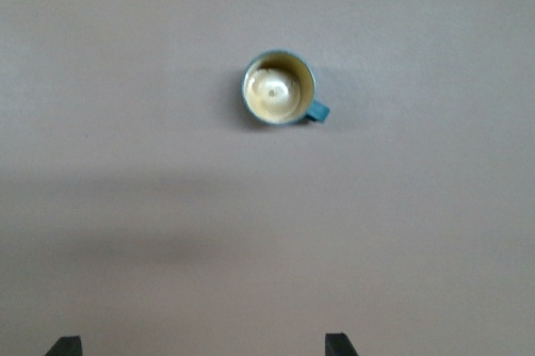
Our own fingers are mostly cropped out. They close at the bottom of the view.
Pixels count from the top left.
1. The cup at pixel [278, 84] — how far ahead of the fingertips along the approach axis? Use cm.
39.5 cm
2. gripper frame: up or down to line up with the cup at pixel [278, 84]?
up
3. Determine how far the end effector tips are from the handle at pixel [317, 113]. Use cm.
39.4 cm
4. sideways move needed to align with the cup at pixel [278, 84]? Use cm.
7.4 cm to the right
